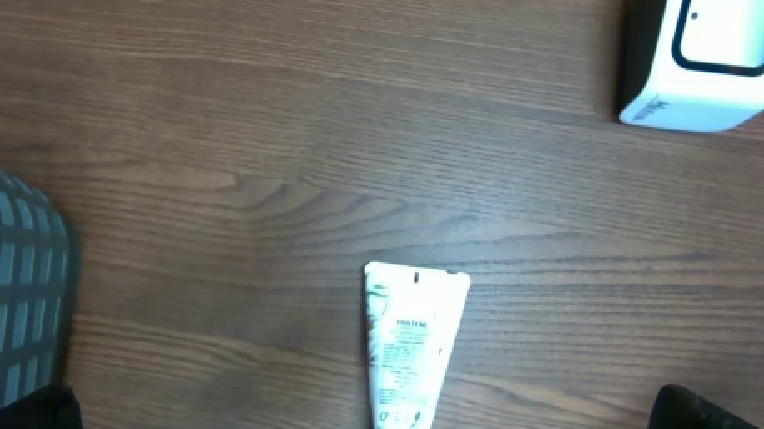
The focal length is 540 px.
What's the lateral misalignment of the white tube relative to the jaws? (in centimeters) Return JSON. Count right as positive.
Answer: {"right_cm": 4.2}
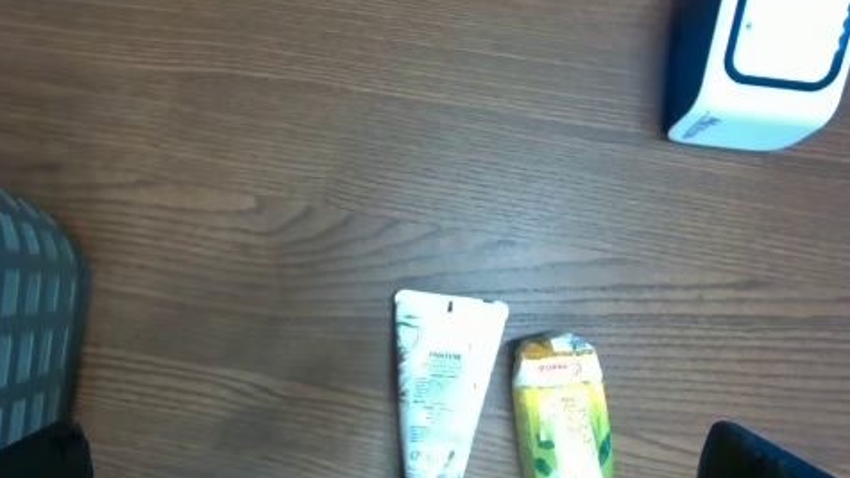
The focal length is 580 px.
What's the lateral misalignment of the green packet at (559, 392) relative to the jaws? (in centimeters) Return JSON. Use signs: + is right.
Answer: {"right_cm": 11.0}
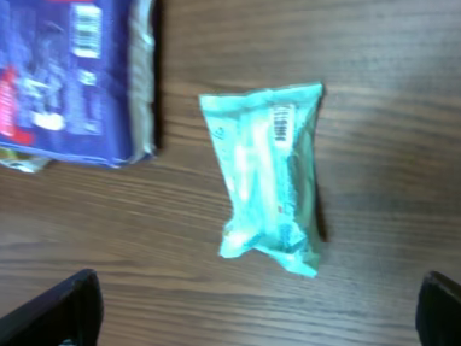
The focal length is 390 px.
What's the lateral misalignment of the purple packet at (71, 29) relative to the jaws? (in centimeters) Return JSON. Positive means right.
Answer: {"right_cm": -12.6}
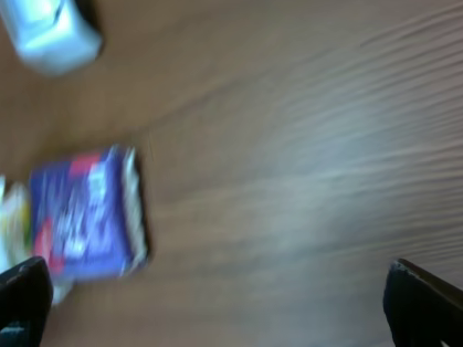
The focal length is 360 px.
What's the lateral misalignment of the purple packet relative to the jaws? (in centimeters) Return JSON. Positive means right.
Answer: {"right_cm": -13.9}
